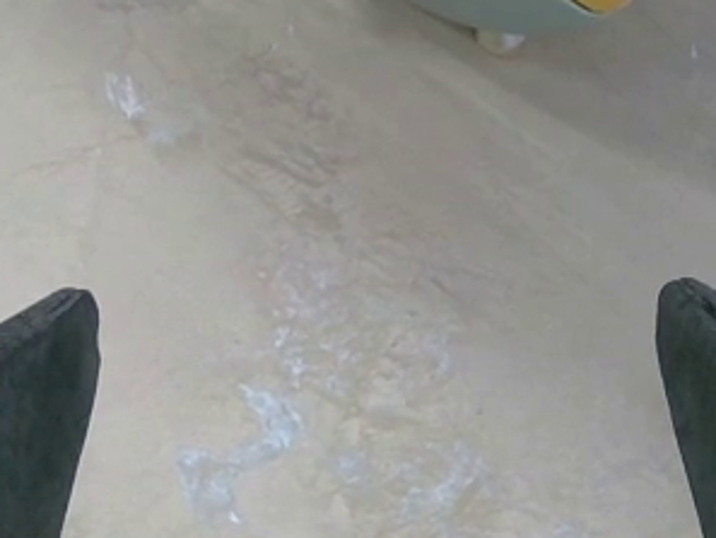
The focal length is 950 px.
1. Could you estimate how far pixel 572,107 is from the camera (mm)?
461
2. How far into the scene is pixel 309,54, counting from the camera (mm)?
447
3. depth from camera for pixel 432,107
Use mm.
451
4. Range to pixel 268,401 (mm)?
410
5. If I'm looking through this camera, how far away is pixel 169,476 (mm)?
398
